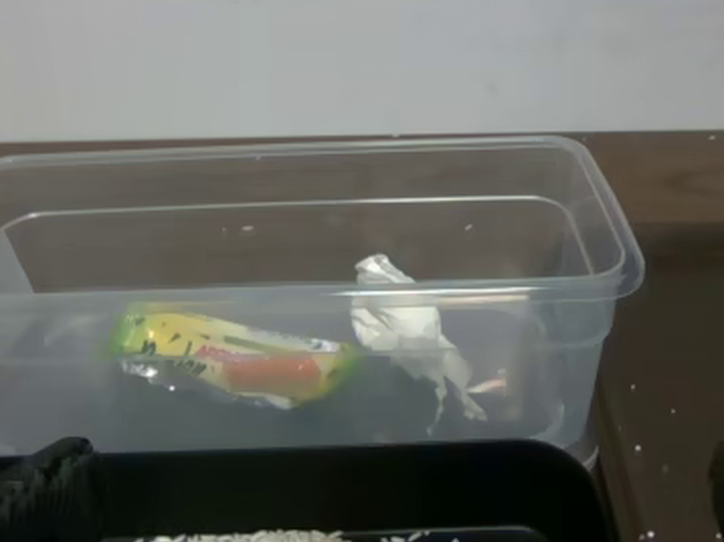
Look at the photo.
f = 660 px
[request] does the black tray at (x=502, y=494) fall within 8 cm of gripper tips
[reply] No
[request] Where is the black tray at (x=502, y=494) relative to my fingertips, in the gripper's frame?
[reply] 3.9 cm right / 13.6 cm down / 12.4 cm forward
